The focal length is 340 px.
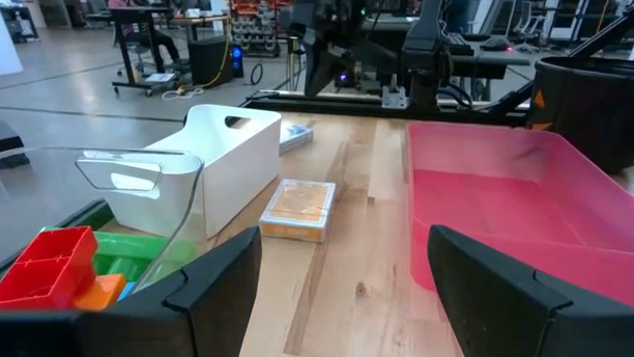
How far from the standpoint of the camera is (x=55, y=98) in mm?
3793

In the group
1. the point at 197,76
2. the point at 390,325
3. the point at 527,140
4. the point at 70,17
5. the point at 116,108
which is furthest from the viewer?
the point at 70,17

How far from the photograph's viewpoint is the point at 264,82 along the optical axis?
13.903 ft

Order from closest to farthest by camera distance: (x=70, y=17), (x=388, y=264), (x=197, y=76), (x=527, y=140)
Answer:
(x=388, y=264)
(x=527, y=140)
(x=197, y=76)
(x=70, y=17)

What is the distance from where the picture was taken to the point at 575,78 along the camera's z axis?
423 millimetres

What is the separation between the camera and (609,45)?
0.57m

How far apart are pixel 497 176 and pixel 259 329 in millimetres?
372

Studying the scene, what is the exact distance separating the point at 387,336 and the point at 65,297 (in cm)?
20.9

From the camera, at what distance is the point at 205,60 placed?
394.0 cm

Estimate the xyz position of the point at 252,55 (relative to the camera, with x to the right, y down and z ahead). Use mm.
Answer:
(-1031, -1951, 5334)

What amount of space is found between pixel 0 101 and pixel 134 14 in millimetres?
1786

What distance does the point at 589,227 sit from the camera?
1.109 ft

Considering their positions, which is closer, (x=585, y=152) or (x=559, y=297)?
(x=559, y=297)

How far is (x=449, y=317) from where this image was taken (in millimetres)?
93

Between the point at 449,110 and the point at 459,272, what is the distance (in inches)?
25.75

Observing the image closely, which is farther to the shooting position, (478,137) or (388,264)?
(478,137)

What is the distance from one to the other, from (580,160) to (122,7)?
4309 mm

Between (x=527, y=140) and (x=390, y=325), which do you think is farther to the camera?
(x=527, y=140)

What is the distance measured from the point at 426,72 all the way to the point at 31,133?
11.506 feet

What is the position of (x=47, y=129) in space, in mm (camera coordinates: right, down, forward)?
(-2407, -439, 2962)

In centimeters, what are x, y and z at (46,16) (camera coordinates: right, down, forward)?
(-456.7, -273.2, 561.3)

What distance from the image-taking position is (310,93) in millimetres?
502

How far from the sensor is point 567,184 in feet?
1.27
